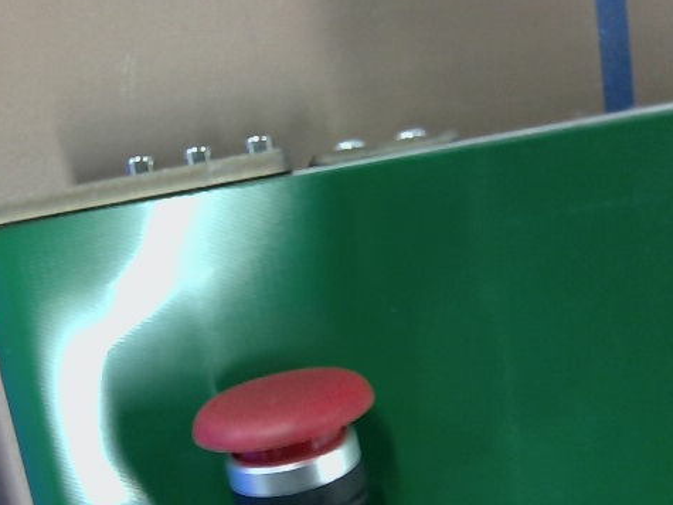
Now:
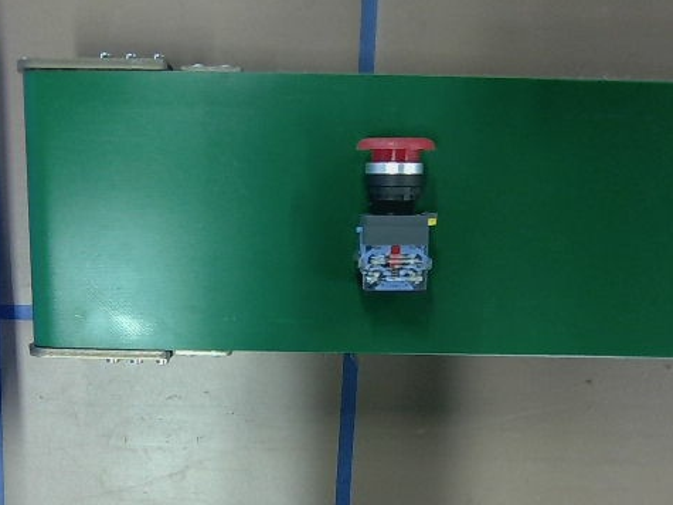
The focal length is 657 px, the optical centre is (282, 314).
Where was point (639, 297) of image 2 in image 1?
out of view
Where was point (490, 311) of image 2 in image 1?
out of view
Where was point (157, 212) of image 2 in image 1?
hidden
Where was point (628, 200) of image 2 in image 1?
out of view
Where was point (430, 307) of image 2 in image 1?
out of view
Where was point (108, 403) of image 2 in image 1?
out of view
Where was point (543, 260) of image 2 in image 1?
out of view
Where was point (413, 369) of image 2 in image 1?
out of view
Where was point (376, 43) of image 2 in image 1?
[623, 20]
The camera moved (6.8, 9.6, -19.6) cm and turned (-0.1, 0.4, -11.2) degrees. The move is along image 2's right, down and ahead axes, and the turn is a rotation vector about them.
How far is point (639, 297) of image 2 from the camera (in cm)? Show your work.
Same point in image 1: out of view, so can't triangulate
Depth by eye: about 36.4 cm
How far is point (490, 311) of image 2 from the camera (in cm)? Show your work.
Same point in image 1: out of view, so can't triangulate
Depth by eye: about 36.5 cm
